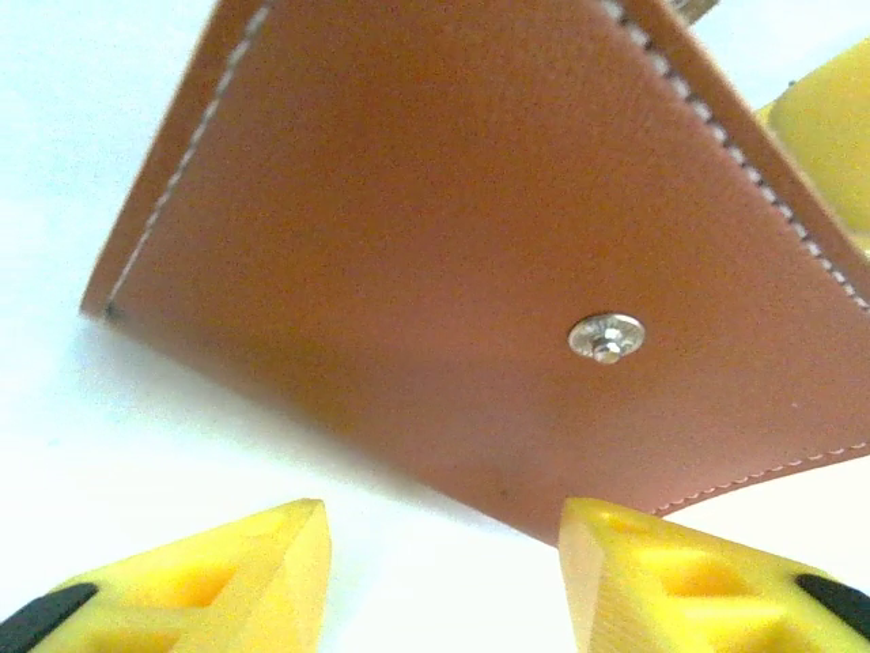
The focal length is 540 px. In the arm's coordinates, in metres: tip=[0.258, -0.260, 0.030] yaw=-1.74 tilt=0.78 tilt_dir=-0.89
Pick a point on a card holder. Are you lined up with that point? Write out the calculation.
Card holder: at (409, 231)
Spot straight below the gripper: (403, 508)
Error right in the picture ~ -0.025 m
Error up in the picture ~ 0.040 m
Picture right, in the arm's axes = (cos(yaw), sin(yaw)) = (cos(-1.74), sin(-1.74)) = (-0.168, -0.986)
Picture up, in the arm's axes = (-sin(yaw), cos(yaw)) = (0.986, -0.168)
Move = error right * picture right + error up * picture up = -0.025 * (-0.168, -0.986) + 0.040 * (0.986, -0.168) = (0.044, 0.018) m
Target = tip + move = (0.258, -0.260) + (0.044, 0.018) = (0.302, -0.242) m
Distance to move = sqrt(0.044**2 + 0.018**2) = 0.048 m
Lined up (within 0.02 m)? 0.048 >= 0.02, so no
